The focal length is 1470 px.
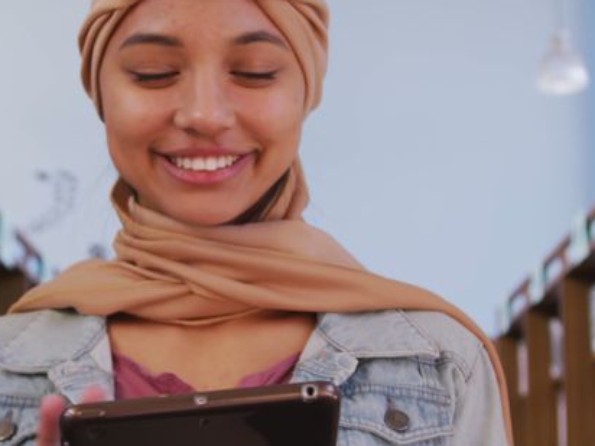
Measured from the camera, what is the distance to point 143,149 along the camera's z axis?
51.1 inches

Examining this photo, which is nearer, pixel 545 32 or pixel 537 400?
pixel 537 400

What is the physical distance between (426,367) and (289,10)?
331 millimetres

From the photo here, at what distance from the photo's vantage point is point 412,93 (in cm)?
897

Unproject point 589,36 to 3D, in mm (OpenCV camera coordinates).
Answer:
(1730, -1105, 8945)

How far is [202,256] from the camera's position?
1.29 m

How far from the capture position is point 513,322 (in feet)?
26.5

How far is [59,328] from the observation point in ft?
4.33

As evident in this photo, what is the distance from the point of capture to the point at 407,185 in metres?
8.85

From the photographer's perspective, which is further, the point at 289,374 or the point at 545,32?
the point at 545,32

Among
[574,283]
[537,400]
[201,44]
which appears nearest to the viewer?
[201,44]

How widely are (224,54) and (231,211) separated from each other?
0.46 feet

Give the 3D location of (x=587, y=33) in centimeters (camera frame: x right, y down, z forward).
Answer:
(172, -113, 898)

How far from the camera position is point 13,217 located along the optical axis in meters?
8.70

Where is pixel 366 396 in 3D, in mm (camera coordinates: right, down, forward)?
(58, 148, 1261)

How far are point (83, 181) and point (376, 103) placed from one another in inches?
71.8

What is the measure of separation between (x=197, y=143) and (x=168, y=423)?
0.38 metres

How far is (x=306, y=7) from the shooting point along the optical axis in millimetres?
1318

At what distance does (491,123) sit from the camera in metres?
8.90

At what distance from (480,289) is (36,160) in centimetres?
275

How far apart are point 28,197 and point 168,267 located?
7.59 meters

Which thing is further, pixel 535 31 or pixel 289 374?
pixel 535 31

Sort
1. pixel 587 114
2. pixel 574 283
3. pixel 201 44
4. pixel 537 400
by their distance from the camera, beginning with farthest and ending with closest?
pixel 587 114
pixel 537 400
pixel 574 283
pixel 201 44
